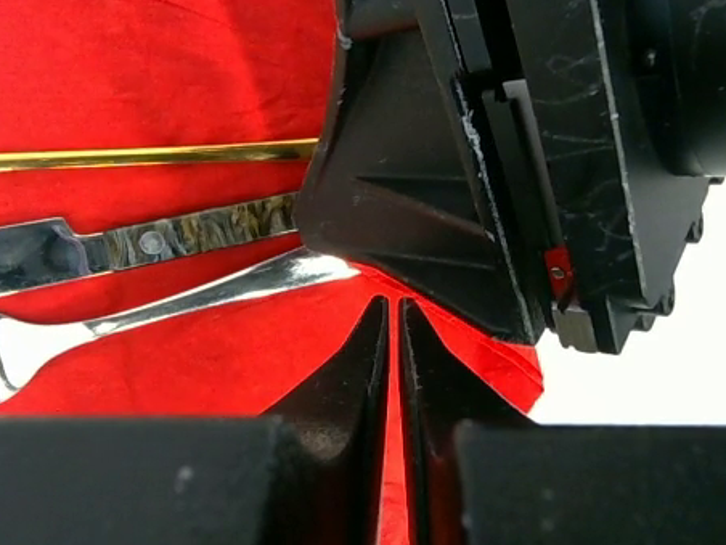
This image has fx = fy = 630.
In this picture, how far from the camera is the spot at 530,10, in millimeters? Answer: It's about 69 mm away.
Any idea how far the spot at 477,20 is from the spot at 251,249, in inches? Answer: About 4.7 in, straight-line.
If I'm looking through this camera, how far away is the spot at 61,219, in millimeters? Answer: Estimated at 173 mm.
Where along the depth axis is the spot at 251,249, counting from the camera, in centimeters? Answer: I'd estimate 18.6 cm.
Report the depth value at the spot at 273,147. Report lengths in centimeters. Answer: 18.8 cm, roughly.
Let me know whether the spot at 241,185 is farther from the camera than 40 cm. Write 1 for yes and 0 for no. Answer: 0
